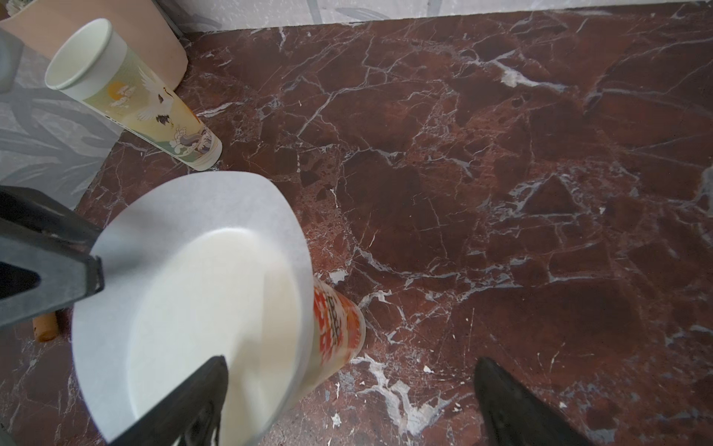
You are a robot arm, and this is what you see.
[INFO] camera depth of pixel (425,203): 275 millimeters
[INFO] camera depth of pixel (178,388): 76 millimeters
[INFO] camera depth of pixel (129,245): 123 millimeters
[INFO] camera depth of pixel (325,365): 139 millimeters
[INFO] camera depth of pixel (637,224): 214 millimeters
